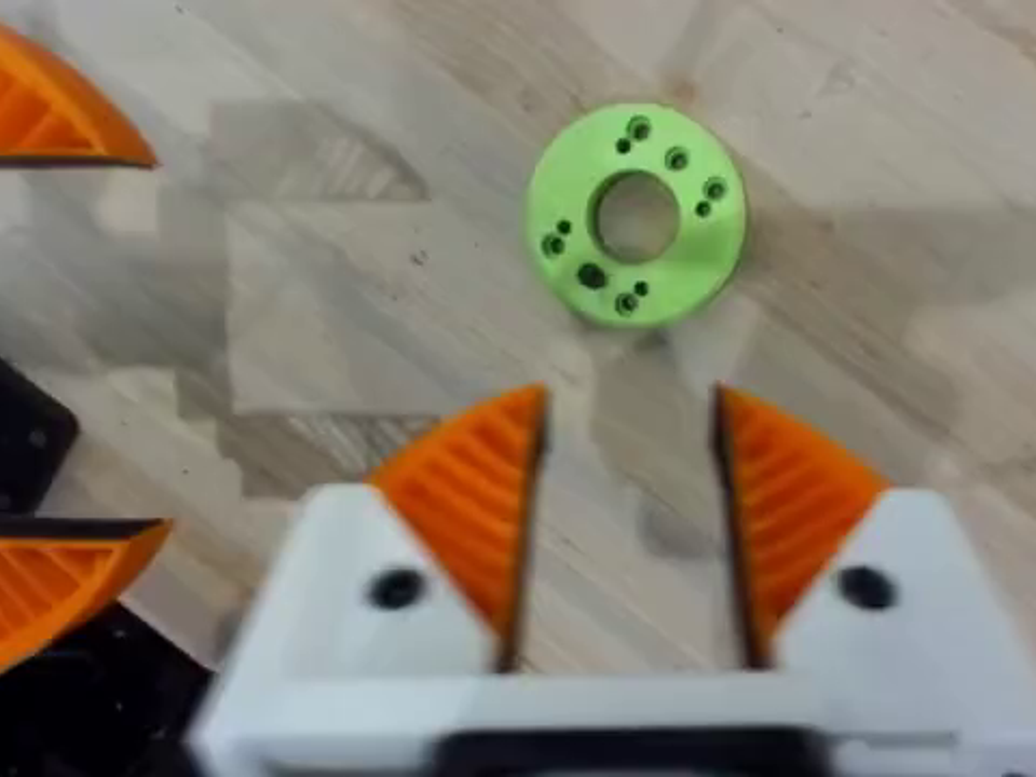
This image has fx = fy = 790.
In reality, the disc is 87 mm wide.
